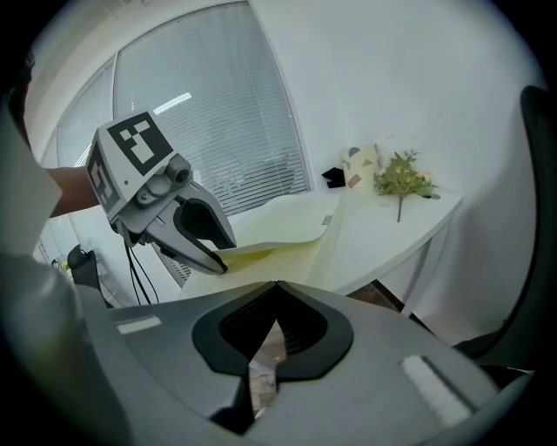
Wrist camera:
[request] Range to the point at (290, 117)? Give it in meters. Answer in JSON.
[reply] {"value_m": 0.609}
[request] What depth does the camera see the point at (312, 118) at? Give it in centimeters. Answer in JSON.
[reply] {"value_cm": 59.8}
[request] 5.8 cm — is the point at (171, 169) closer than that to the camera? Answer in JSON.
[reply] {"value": false}
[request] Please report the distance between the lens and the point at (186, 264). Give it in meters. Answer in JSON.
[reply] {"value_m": 0.124}
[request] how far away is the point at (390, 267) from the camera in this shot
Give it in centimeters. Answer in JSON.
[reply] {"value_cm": 16.5}
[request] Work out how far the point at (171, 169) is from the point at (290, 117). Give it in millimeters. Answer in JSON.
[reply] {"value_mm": 730}
